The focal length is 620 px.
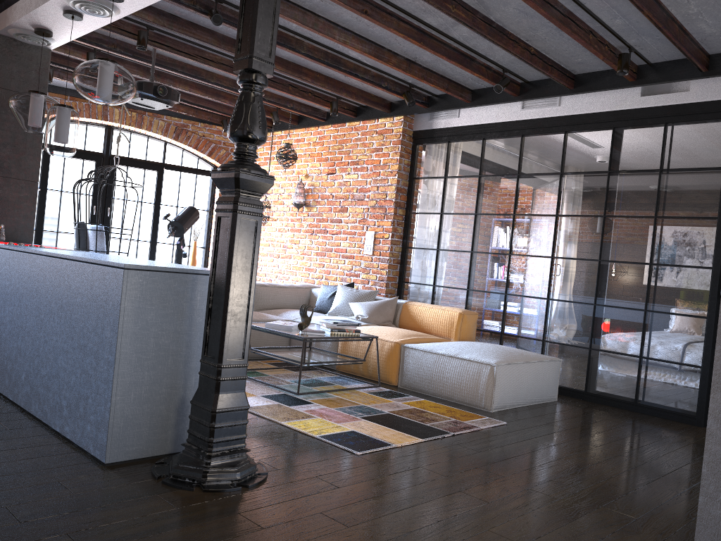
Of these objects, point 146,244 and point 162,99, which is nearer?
point 162,99

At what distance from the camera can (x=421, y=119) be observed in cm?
668

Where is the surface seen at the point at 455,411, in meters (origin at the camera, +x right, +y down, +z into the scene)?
(0.66, 0.94, 4.29)

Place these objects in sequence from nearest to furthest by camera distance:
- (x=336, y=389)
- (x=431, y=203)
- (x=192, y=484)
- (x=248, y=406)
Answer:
(x=192, y=484)
(x=248, y=406)
(x=336, y=389)
(x=431, y=203)

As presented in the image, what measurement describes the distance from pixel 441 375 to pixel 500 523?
2.30 meters

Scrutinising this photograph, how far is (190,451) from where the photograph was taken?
2601 mm

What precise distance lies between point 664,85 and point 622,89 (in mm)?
317

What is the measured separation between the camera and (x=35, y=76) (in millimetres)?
4963

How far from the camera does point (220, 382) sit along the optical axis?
254 cm

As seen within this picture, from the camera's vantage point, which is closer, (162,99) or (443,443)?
(443,443)

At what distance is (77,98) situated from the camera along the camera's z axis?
7686 mm

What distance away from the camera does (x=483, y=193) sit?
6.12m

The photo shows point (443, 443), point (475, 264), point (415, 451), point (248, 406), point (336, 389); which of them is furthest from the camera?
point (475, 264)

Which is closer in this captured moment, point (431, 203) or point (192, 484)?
point (192, 484)

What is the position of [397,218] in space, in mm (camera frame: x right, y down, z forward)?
(396, -606, 6695)

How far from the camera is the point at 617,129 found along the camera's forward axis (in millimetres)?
5245

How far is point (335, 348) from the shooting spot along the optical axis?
5485 millimetres

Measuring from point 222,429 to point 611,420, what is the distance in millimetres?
3147

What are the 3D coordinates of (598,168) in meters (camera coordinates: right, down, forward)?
(2.04, -0.91, 5.33)

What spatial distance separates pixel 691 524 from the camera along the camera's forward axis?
2.60 meters

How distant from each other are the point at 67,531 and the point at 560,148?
492cm

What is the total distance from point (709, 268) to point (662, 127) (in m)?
1.18

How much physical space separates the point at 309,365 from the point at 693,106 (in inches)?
139
